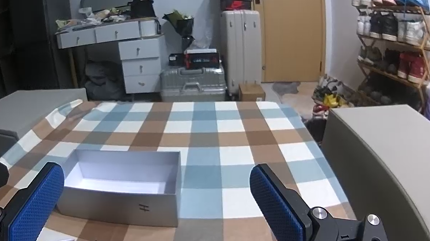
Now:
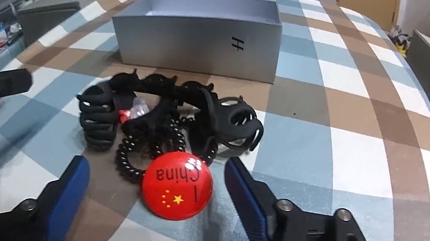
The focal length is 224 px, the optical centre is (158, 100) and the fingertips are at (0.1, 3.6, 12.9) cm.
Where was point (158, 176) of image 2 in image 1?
out of view
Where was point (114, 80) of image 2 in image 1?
out of view
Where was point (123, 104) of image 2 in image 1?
out of view
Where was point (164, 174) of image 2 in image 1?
out of view
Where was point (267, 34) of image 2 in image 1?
[165, 200]
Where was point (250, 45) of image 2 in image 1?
[154, 207]
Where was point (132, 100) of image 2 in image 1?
out of view
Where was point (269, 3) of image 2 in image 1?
[172, 155]
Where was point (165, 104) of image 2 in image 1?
out of view
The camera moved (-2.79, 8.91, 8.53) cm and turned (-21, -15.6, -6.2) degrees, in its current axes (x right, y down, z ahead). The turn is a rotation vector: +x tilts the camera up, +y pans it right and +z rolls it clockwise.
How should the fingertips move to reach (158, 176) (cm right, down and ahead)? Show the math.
Same point in image 1: out of view, so can't triangulate
Depth by eye ≈ 12.7 cm
Right of the camera ≈ 0.0 cm
Down from the camera ≈ 4.5 cm
From the fingertips = (right, down, depth) - fingertips = (0.0, 4.5, 12.7) - (0.1, 3.6, 12.9) = (-0.1, 0.9, -0.2) cm
Between the fingers? yes
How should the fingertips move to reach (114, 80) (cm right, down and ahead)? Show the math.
Same point in image 1: out of view, so can't triangulate
Depth by eye ≈ 17.8 cm
Right of the camera = (x - centre x) * depth / focal length = (114 - 158) * 17.8 / 224 = -3.5 cm
Down from the camera = (y - centre y) * depth / focal length = (80 - 100) * 17.8 / 224 = -1.6 cm
From the fingertips = (right, down, depth) - fingertips = (-3.5, -1.6, 17.8) - (0.1, 3.6, 12.9) = (-3.6, -5.2, 4.9) cm
Between the fingers? no
